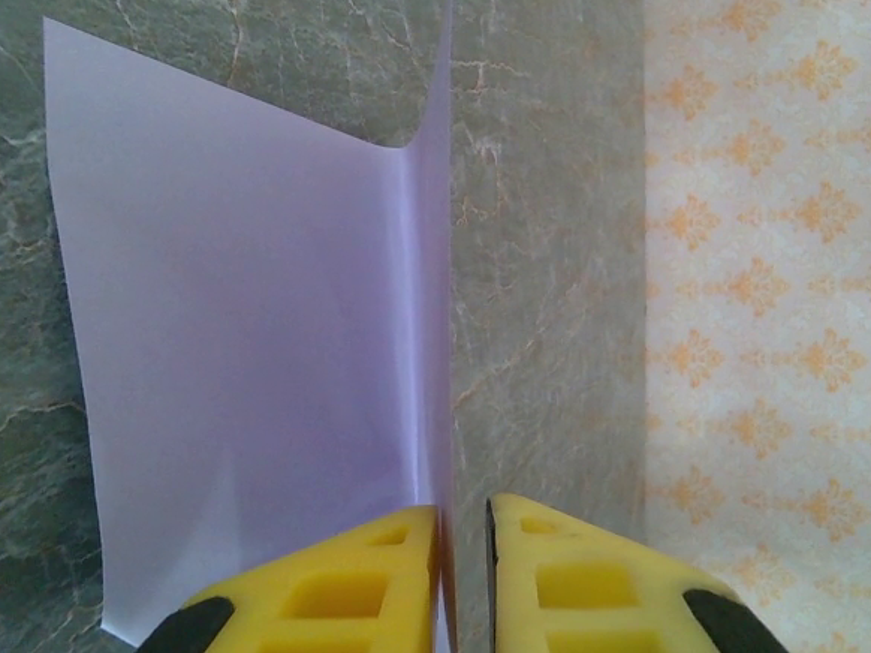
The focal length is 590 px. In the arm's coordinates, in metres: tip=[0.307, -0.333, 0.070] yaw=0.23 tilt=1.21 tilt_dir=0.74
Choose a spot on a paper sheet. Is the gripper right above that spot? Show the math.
Paper sheet: at (249, 325)
Going straight down, the gripper lands at: (227, 492)
Error right in the picture ~ 0.006 m
Error up in the picture ~ 0.034 m
Picture right, in the arm's axes = (cos(yaw), sin(yaw)) = (cos(0.23), sin(0.23)) = (0.974, 0.228)
Picture up, in the arm's axes = (-sin(yaw), cos(yaw)) = (-0.228, 0.974)
Move = error right * picture right + error up * picture up = 0.006 * (0.974, 0.228) + 0.034 * (-0.228, 0.974) = (-0.002, 0.034) m
Target = tip + move = (0.307, -0.333) + (-0.002, 0.034) = (0.305, -0.299) m
Distance to move = sqrt((-0.002)**2 + 0.034**2) = 0.034 m
Lined up (within 0.02 m)? 0.034 >= 0.02, so no
